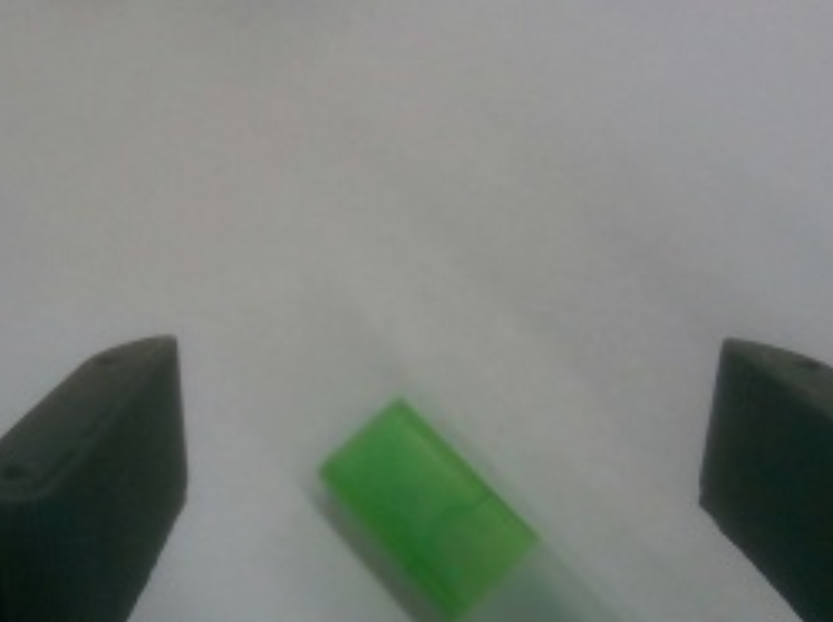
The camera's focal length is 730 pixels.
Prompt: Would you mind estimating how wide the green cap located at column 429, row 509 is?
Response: About 0.022 meters

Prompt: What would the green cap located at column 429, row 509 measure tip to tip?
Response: About 0.038 meters

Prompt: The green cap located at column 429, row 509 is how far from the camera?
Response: About 0.141 meters

